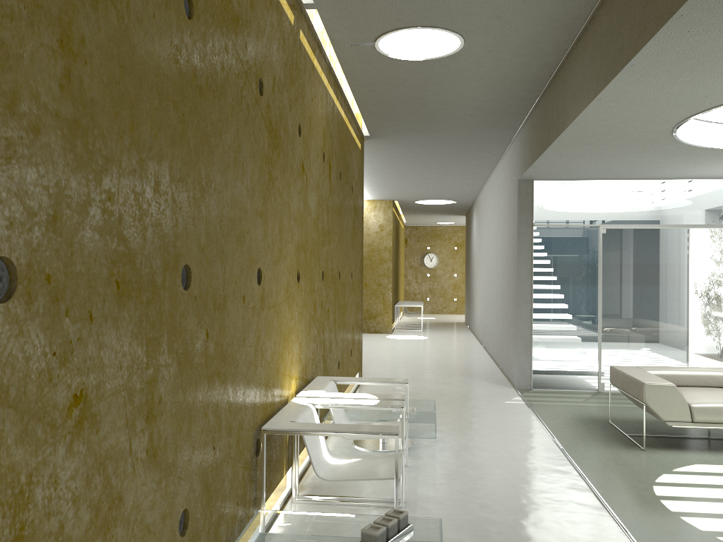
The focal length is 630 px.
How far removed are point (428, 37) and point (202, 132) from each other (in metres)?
3.39

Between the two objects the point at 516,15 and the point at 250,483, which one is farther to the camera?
the point at 516,15

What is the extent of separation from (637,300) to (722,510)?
428 cm

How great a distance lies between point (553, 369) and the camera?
26.3 ft

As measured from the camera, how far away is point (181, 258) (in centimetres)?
225

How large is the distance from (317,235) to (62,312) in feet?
11.5

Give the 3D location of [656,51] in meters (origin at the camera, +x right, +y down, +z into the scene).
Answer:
(1.61, -1.20, 3.42)

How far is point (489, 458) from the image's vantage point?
16.4ft

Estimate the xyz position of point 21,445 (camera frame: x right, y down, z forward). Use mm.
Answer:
(-744, 383, 1371)

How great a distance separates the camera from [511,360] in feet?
28.1

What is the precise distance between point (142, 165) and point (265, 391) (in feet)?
5.87

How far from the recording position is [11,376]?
134 centimetres

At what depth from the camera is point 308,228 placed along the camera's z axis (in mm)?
4618

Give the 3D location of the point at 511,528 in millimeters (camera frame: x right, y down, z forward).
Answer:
(868, 1493, 3621)

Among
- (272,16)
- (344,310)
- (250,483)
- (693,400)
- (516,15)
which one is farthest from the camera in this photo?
(344,310)

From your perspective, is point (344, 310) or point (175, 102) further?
point (344, 310)

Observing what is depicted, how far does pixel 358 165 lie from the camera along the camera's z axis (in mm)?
7858

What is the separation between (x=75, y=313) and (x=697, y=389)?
577 cm

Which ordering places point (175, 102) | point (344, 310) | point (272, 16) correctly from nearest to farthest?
point (175, 102) → point (272, 16) → point (344, 310)

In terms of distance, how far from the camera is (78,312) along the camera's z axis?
1592 mm

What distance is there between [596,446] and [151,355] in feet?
14.8

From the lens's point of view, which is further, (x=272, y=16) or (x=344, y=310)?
(x=344, y=310)

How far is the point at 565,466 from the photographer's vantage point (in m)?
4.80
